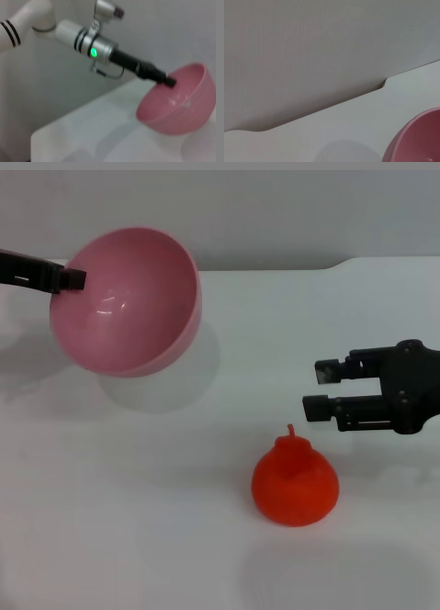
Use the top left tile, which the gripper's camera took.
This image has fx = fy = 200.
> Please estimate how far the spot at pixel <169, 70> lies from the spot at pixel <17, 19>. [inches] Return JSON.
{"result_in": 23}
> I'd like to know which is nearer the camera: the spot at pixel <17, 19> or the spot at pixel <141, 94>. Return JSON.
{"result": "spot at pixel <17, 19>"}
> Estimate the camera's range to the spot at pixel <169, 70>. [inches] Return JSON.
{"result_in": 32}
